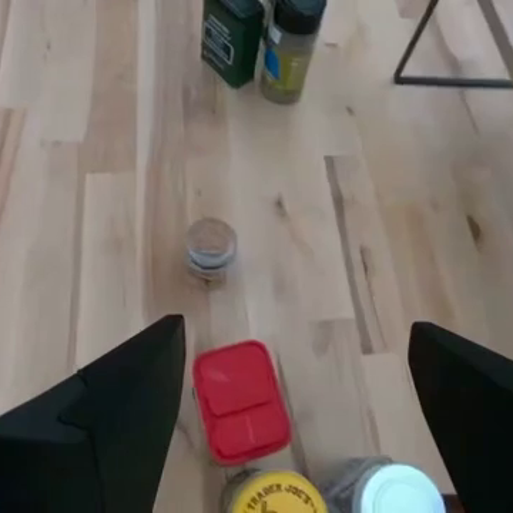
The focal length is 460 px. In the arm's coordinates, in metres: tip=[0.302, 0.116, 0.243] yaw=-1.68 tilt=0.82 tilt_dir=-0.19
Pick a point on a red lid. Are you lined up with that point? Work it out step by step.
Red lid: pixel (237, 391)
Spot straight below the gripper: (249, 423)
Error right in the picture ≈ -0.007 m
Error up in the picture ≈ 0.018 m
Picture right, in the arm's axes = (cos(yaw), sin(yaw)) = (cos(-1.68), sin(-1.68)) = (-0.109, -0.994)
Picture up, in the arm's axes = (-sin(yaw), cos(yaw)) = (0.994, -0.109)
Move = error right × picture right + error up × picture up = -0.007 × (-0.109, -0.994) + 0.018 × (0.994, -0.109) = (0.019, 0.005) m
New position = tip + move = (0.302, 0.116) + (0.019, 0.005) = (0.321, 0.121) m
Distance to move = √(0.019² + 0.005²) = 0.01965 m
Lined up (within 0.02 m)? 0.01965 < 0.02, so yes
